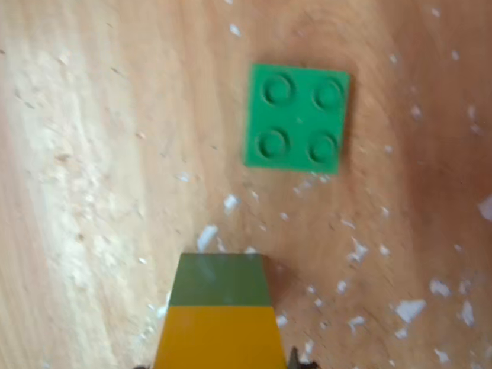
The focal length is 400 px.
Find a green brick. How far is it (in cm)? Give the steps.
Location: (298, 99)
Edges: (249, 114), (345, 123)
Span in pixels = sqrt((345 - 249)**2 + (123 - 114)**2) = 96 px
True span ~ 3.1 cm
Distance = focal length * true span / span in pixels = 400 * 3.1 / 96 = 12.9 cm
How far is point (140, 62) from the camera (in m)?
0.14
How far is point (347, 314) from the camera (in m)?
0.16
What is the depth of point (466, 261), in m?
0.15
